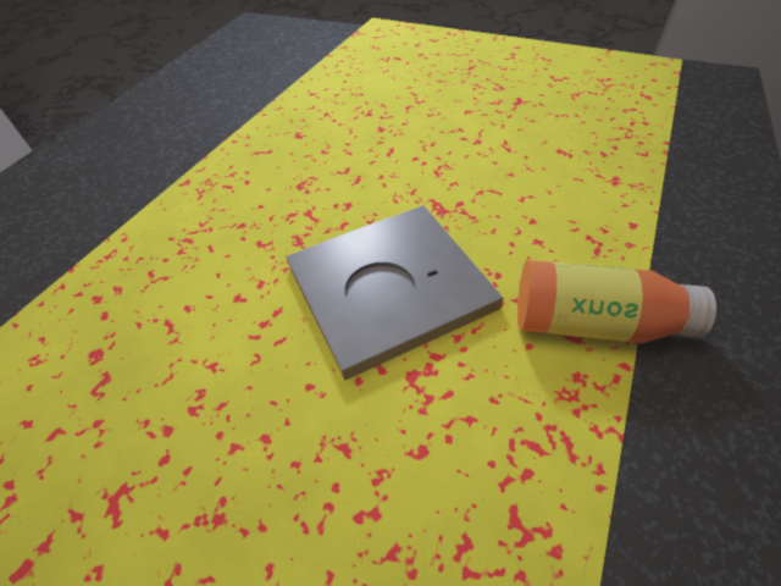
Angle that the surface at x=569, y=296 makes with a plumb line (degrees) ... 55°
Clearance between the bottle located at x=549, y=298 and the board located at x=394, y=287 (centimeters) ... 1.0 centimetres
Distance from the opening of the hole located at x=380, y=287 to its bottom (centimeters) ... 0.5 centimetres
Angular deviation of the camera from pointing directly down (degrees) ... 39°
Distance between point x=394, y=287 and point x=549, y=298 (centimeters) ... 10.1 centimetres
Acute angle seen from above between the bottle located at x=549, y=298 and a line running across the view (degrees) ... 9°
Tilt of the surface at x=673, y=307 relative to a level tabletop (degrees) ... 42°
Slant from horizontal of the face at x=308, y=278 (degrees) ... 0°
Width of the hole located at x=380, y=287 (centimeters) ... 4.8 centimetres
